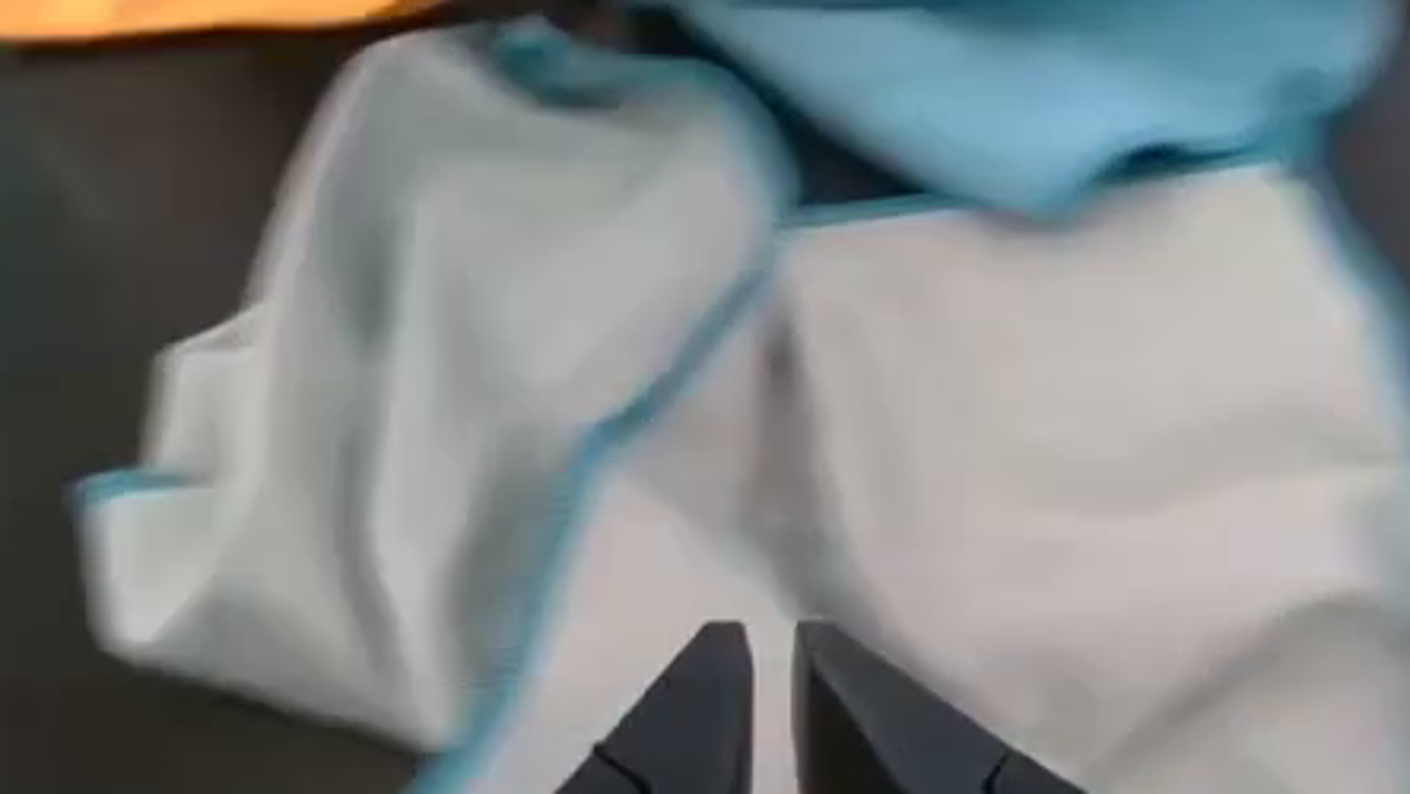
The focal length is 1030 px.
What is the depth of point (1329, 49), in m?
0.272
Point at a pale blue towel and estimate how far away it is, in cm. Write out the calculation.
Position in the image: (1011, 46)
Edge pixels: (741, 65), (1373, 65)
Size in the image = 1373 - 741 = 632 px
Actual size ≈ 17.1 cm
Distance from the camera = focal length * actual size / size in the image = 1030 * 17.1 / 632 = 27.9 cm
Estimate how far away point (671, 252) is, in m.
0.255
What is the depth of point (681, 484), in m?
0.237
